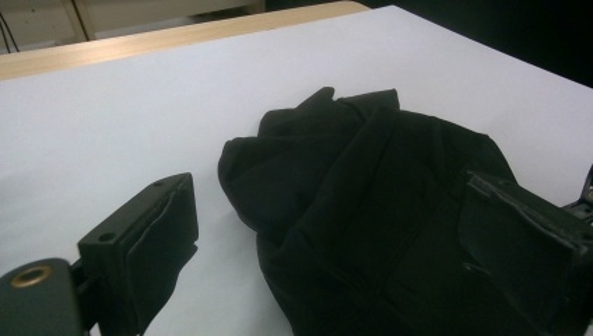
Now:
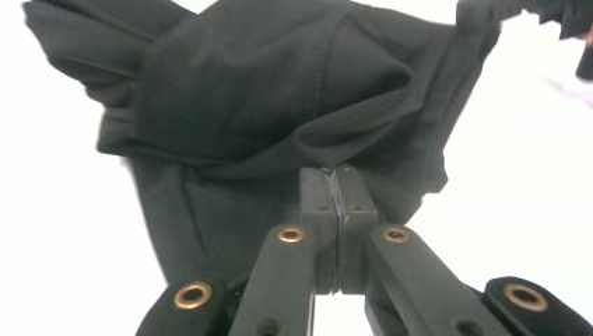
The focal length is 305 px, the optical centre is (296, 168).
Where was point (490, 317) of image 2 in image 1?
on the gripper
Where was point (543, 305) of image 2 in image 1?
on the gripper
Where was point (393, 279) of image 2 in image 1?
on the gripper
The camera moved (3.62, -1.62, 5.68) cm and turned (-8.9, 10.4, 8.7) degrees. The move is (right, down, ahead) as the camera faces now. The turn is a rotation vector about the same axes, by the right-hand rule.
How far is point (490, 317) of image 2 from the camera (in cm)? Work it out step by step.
In image 1: it moves with the camera, so can't triangulate
Depth: about 4.8 cm
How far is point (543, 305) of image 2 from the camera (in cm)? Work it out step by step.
In image 1: it moves with the camera, so can't triangulate
Depth: about 5.2 cm
